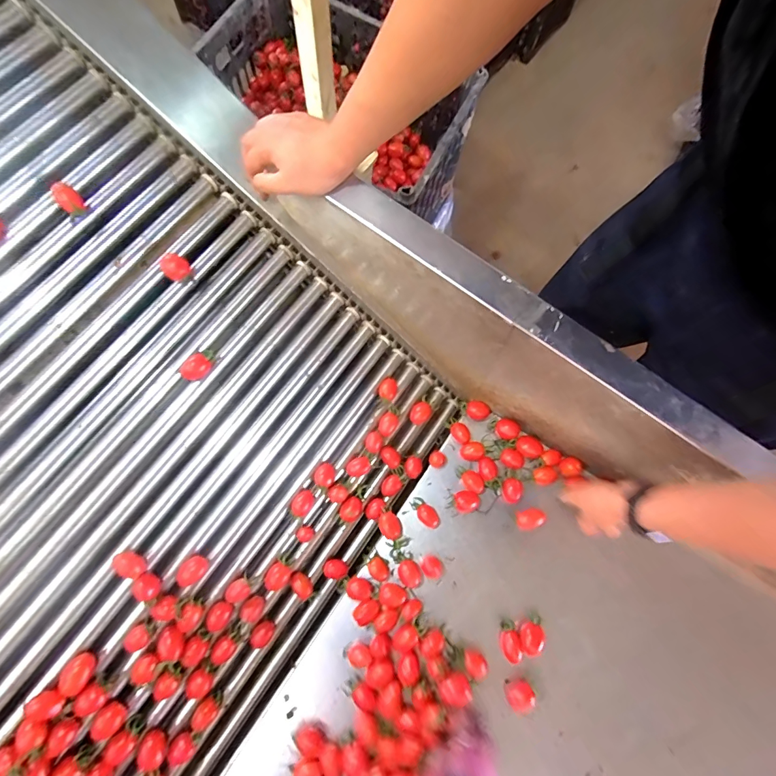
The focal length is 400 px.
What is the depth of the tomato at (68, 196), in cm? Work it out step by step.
Edges: (52, 184), (83, 213)
Physical size ≈ 4.8 cm
Size in the image = √((83 − 52)² + (213 − 184)²) = 42 px
Depth = focal length × physical size / size in the image = 400 × 4.8 / 42 = 45.7 cm
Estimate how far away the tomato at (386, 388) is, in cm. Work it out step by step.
Edges: (388, 377), (389, 402)
Physical size ≈ 3.8 cm
Size in the image = √((389 − 388)² + (402 − 377)²) = 25 px
Depth = focal length × physical size / size in the image = 400 × 3.8 / 25 = 60.8 cm
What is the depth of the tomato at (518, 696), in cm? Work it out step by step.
Edges: (520, 677), (520, 714)
Physical size ≈ 4.5 cm
Size in the image = 714 − 677 = 37 px
Depth = focal length × physical size / size in the image = 400 × 4.5 / 37 = 48.6 cm
